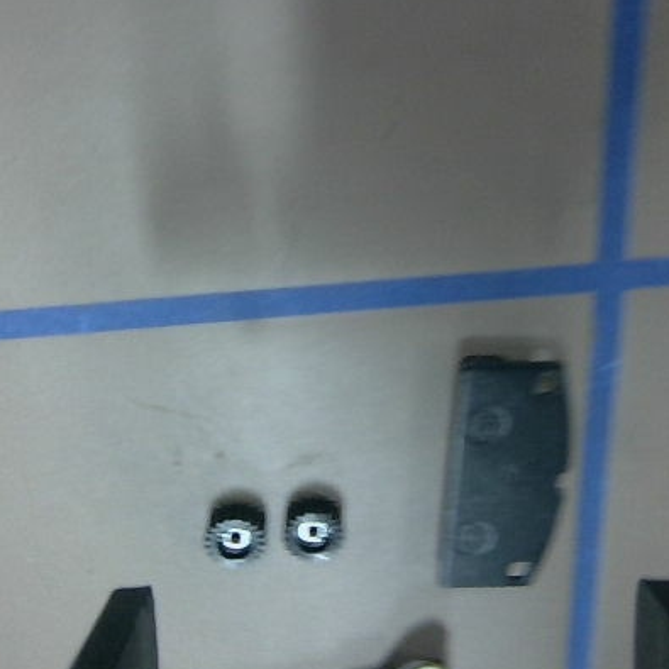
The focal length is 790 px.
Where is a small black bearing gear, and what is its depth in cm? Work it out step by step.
Location: (236, 525)
Endpoints: (205, 535), (265, 535)
Apparent size = 265 - 205 = 60 px
Physical size: about 2.1 cm
Depth = focal length * physical size / apparent size = 790 * 2.1 / 60 = 27.6 cm
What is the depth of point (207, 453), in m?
0.273
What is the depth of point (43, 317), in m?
0.253
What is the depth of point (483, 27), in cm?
22.6
